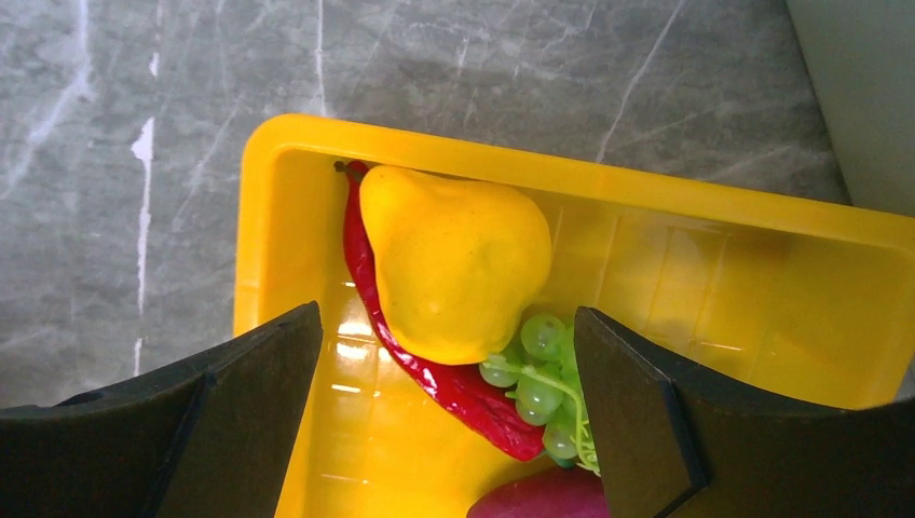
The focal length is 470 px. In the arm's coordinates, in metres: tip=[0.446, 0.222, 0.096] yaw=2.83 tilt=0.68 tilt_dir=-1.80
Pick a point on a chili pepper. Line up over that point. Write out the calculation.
Chili pepper: pixel (459, 397)
Going straight down, the gripper lands at: (453, 299)
Error right in the picture: about -0.002 m
Error up in the picture: about -0.056 m
Picture right, in the arm's axes = (cos(yaw), sin(yaw)) = (cos(2.83), sin(2.83)) = (-0.952, 0.307)
Picture up, in the arm's axes = (-sin(yaw), cos(yaw)) = (-0.307, -0.952)
Move = error right * picture right + error up * picture up = -0.002 * (-0.952, 0.307) + (-0.056) * (-0.307, -0.952) = (0.019, 0.053) m
New position = tip + move = (0.446, 0.222) + (0.019, 0.053) = (0.465, 0.275) m
Length of the move = sqrt(0.019^2 + 0.053^2) = 0.056 m
Already lined up (within 0.02 m)? 0.056 >= 0.02, so no
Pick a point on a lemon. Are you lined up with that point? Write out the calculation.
Lemon: pixel (453, 264)
Going straight down, the gripper lands at: (453, 299)
Error right in the picture: about 0.000 m
Error up in the picture: about 0.013 m
Picture right, in the arm's axes = (cos(yaw), sin(yaw)) = (cos(2.83), sin(2.83)) = (-0.952, 0.307)
Picture up, in the arm's axes = (-sin(yaw), cos(yaw)) = (-0.307, -0.952)
Move = error right * picture right + error up * picture up = 0.000 * (-0.952, 0.307) + 0.013 * (-0.307, -0.952) = (-0.004, -0.012) m
New position = tip + move = (0.446, 0.222) + (-0.004, -0.012) = (0.442, 0.210) m
Length of the move = sqrt((-0.004)^2 + (-0.012)^2) = 0.013 m
Lined up (within 0.02 m)? 0.013 < 0.02, so yes
